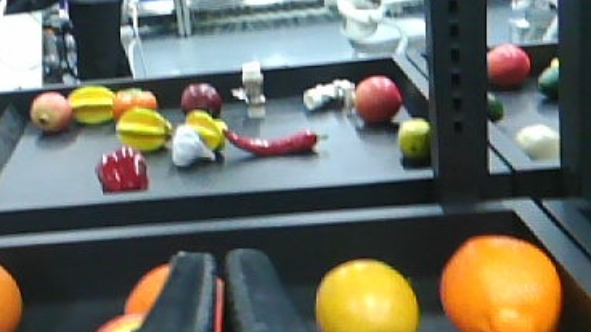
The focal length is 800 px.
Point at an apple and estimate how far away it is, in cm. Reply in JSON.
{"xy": [379, 98], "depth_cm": 128.8}
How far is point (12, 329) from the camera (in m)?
0.778
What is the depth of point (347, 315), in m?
0.651
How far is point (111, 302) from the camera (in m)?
0.843
